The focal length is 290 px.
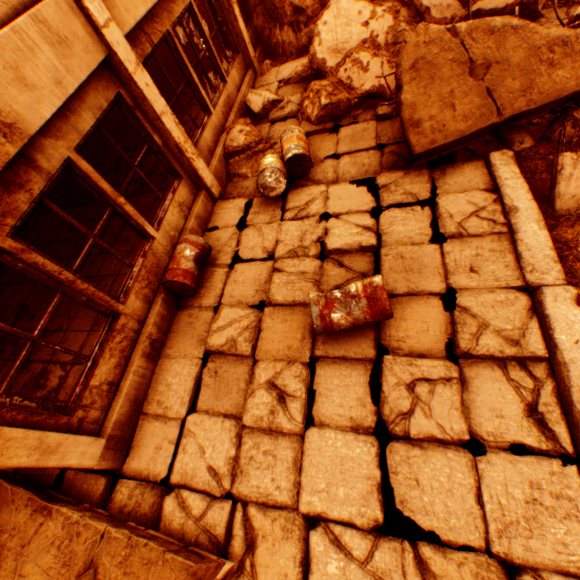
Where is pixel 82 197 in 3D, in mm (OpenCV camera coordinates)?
(-5395, -2420, 7555)

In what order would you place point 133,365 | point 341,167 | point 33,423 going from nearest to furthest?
point 33,423, point 133,365, point 341,167

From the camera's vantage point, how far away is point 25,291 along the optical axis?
6098mm

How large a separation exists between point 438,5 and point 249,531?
9.58 m

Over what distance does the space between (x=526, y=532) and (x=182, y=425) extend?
3.71m

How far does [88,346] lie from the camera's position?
184 inches

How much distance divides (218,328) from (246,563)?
269cm

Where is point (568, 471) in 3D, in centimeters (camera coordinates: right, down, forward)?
(243, 158, 253)

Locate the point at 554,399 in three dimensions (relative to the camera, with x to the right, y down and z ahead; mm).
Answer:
(2548, 1053, 2797)

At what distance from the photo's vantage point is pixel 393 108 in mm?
5961

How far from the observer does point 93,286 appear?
3.84 m

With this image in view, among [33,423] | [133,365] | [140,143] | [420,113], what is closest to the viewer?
[33,423]

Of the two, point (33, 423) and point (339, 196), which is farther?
point (339, 196)

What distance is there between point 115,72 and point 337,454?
5.91 meters

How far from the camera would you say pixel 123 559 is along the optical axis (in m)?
2.89

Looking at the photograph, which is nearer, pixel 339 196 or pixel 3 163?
pixel 3 163

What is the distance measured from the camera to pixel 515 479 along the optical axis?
8.53 ft

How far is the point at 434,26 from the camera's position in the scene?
4.68 metres

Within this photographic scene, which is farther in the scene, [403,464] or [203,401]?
[203,401]

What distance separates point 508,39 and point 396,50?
2.42 metres

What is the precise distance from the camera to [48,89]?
10.7 ft

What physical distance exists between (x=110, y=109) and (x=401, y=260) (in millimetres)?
4694

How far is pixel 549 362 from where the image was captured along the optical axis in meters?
3.01
